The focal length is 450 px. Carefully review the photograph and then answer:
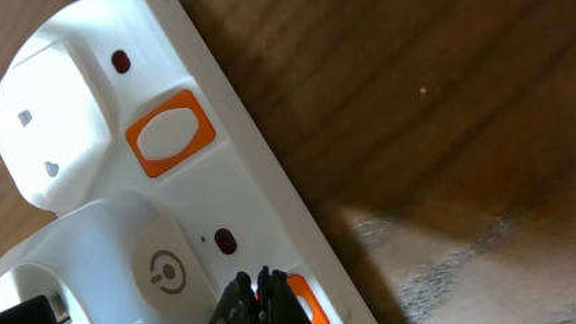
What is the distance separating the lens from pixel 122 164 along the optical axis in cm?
11.6

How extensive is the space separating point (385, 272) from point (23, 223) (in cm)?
15.3

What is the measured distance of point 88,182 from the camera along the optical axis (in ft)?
0.40

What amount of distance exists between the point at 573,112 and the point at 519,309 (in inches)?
1.83

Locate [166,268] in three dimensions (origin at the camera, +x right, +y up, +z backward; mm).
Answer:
(-26, -22, -91)

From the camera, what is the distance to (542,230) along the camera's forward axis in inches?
4.13

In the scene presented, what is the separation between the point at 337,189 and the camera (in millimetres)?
122

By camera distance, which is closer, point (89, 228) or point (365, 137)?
point (89, 228)

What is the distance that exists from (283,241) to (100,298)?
0.04 m

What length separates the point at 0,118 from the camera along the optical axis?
130mm

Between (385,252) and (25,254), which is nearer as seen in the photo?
(25,254)

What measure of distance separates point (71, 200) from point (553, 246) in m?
0.12

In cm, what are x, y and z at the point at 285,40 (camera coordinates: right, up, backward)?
(-0.1, 3.3, -12.1)

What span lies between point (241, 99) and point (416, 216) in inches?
2.26

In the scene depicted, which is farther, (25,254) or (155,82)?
(155,82)

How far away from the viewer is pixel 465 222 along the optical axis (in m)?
0.11

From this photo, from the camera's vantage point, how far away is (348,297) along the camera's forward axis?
0.12 meters

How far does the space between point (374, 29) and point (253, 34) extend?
0.03m

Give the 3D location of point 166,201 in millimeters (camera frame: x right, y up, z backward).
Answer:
(-32, -10, -113)

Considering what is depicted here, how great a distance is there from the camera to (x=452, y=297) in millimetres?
115

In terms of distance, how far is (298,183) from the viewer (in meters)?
0.13
